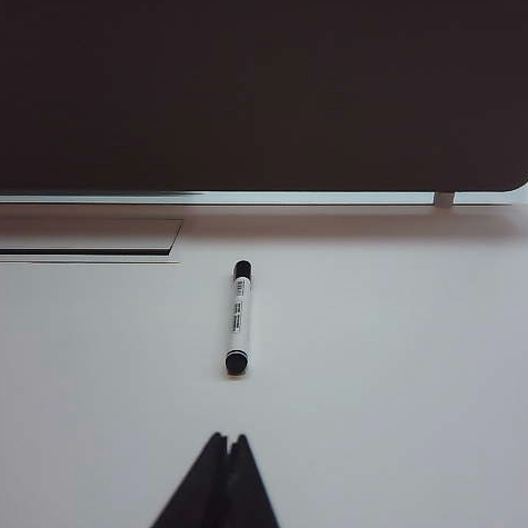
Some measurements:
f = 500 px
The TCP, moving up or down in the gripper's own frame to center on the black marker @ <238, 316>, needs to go 0.16 m down.
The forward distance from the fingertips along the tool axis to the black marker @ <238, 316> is 0.25 m.
